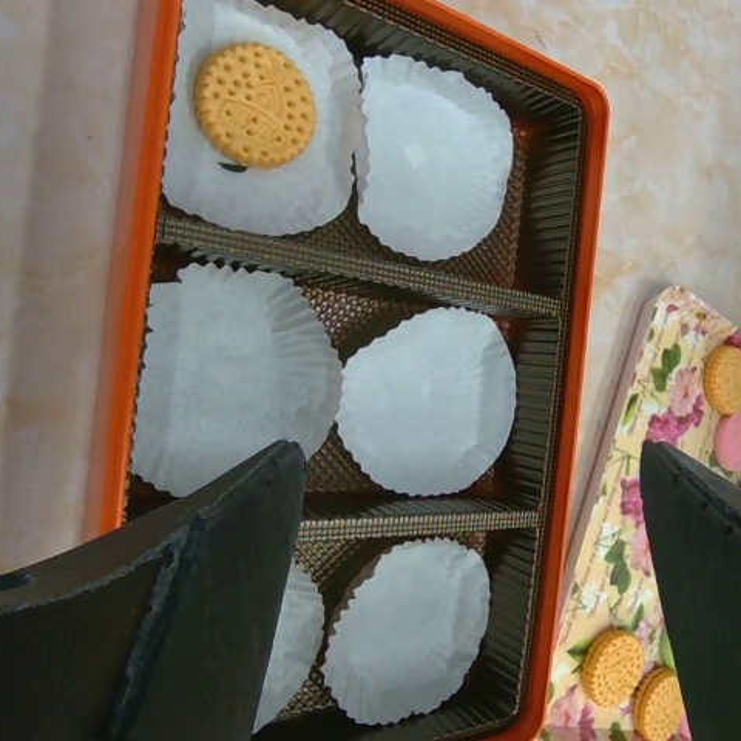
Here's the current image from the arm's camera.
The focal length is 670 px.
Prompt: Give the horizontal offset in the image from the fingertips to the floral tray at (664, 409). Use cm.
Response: right: 13.1 cm

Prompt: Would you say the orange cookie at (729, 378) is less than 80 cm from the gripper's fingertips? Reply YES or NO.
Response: YES

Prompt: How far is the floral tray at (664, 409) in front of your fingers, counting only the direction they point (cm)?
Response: 18.8 cm

